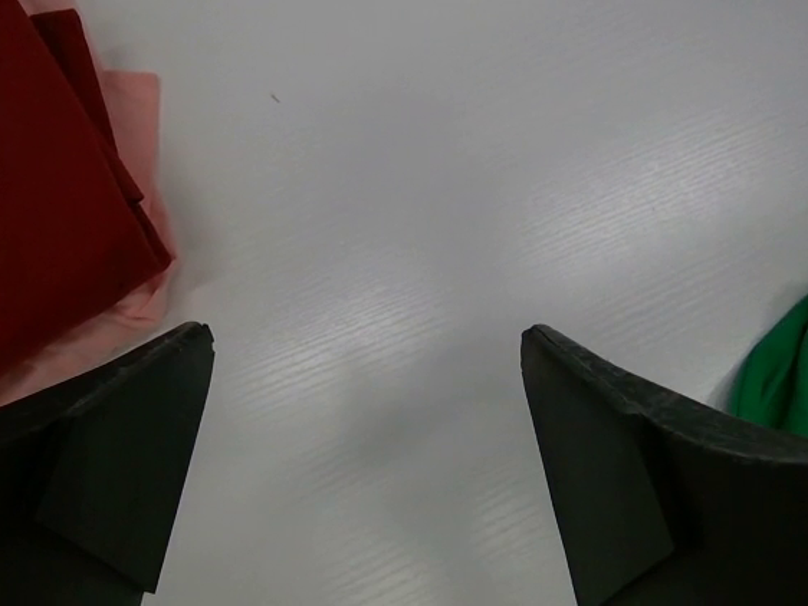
the green cloth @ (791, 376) depth along approach from the fingertips ... 5.0 centimetres
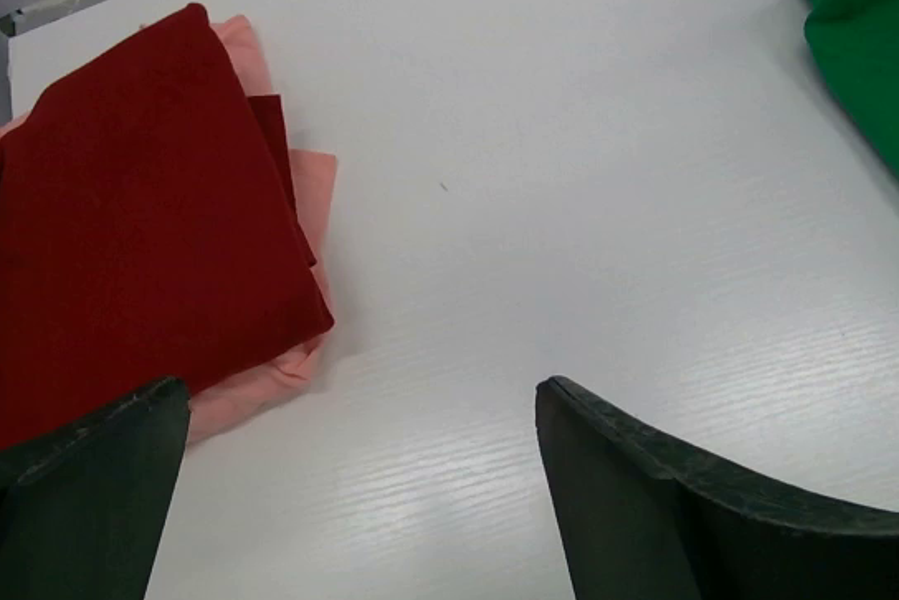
the green cloth @ (866, 47) depth along approach from the fingertips ... 23.8 centimetres
